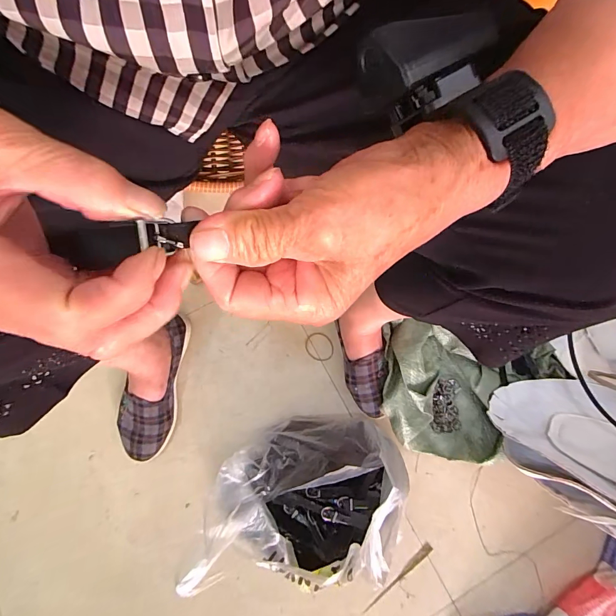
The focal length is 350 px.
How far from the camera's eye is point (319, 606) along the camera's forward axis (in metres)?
0.538

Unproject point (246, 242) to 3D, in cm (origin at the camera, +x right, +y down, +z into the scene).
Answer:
(-2.5, -2.6, 14.1)

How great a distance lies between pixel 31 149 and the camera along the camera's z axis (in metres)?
0.117

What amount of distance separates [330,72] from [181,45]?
16.4 centimetres

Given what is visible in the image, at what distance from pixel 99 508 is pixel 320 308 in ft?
2.022

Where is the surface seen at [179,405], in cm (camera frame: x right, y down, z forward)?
(-21.4, 16.3, 58.0)

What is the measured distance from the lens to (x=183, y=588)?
354mm

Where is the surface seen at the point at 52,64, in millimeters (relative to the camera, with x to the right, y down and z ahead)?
(-168, -160, 229)

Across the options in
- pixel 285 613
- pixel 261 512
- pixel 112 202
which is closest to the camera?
pixel 112 202

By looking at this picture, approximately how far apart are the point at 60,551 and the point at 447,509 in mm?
616

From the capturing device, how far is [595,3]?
0.503 feet

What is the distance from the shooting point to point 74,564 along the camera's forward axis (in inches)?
21.25

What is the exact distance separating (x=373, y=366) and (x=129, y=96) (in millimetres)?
449

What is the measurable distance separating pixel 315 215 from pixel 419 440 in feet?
1.736

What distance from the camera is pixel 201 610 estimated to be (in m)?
0.527

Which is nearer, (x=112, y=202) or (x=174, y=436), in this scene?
(x=112, y=202)

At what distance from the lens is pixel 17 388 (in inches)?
13.52

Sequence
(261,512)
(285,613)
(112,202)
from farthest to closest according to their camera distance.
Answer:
(285,613)
(261,512)
(112,202)

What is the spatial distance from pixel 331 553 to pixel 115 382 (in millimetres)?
426

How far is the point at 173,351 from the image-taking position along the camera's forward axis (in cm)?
54.6

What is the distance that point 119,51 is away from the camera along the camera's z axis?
151 millimetres

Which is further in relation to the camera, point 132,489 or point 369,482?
point 132,489

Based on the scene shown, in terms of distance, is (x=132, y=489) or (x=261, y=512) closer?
(x=261, y=512)
